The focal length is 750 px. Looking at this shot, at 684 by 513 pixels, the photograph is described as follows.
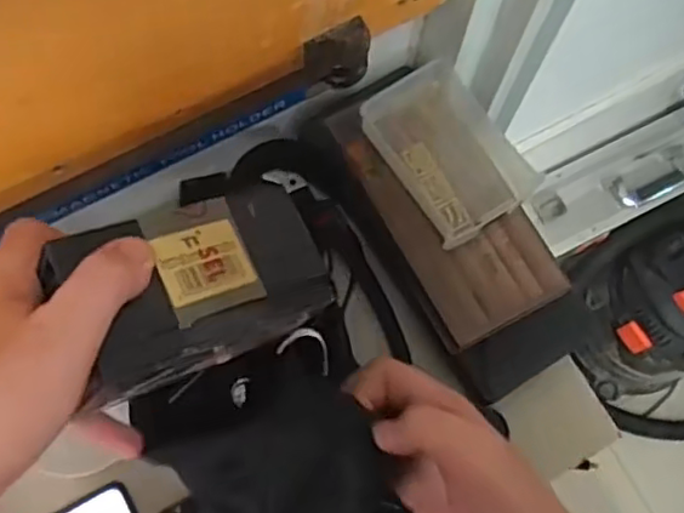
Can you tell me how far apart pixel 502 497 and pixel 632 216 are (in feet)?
3.16

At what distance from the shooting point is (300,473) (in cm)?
40.7

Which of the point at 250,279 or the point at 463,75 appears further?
the point at 463,75

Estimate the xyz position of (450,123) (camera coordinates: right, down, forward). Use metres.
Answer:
(0.083, -0.103, 0.583)

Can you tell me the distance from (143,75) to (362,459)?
243 millimetres

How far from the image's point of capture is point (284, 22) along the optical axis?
0.44 meters

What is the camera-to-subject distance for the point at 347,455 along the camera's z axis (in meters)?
0.41

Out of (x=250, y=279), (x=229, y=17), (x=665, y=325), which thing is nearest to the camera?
(x=250, y=279)

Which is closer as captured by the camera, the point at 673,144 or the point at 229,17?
the point at 229,17

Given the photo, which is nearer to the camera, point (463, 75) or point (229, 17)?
point (229, 17)

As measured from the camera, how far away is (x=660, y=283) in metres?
1.24

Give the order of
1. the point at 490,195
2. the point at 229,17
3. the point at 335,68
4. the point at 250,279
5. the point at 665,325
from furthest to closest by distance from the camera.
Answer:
the point at 665,325 → the point at 490,195 → the point at 335,68 → the point at 229,17 → the point at 250,279

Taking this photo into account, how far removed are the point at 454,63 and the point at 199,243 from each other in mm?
285

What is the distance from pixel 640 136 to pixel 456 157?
0.79 m

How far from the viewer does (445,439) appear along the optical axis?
1.291 ft

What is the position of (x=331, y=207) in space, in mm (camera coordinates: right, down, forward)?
(-8, -39, 611)

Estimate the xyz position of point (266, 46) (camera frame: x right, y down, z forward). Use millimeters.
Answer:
(-46, -126, 454)

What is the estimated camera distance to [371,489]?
1.374ft

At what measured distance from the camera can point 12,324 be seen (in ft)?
1.01

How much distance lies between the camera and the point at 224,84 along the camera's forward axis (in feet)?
1.52

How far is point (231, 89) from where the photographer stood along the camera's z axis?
0.47 meters

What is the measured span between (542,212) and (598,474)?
2.030ft

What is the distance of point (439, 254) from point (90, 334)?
309 millimetres
